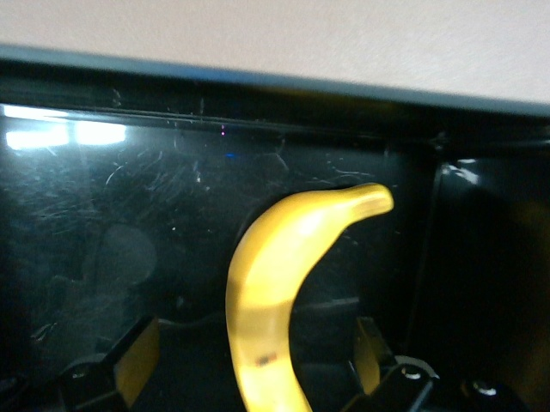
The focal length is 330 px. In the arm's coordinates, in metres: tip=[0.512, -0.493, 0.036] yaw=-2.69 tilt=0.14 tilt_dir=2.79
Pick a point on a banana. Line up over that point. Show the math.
Banana: pixel (275, 293)
Going straight down, the gripper lands at: (256, 335)
Offset right in the image ≈ 0.010 m
Offset up in the image ≈ 0.022 m
Image right, in the arm's axes = (cos(yaw), sin(yaw)) = (cos(-2.69), sin(-2.69)) = (-0.900, -0.436)
Image up, in the arm's axes = (-sin(yaw), cos(yaw)) = (0.436, -0.900)
Move = offset right · image right + offset up · image up = 0.010 · (-0.900, -0.436) + 0.022 · (0.436, -0.900) = (0.001, -0.024) m
New position = tip + move = (0.512, -0.493) + (0.001, -0.024) = (0.513, -0.517) m
Distance to move = √(0.001² + (-0.024)²) = 0.024 m
Lined up before moving (within 0.02 m)? 0.024 ≥ 0.02, so no
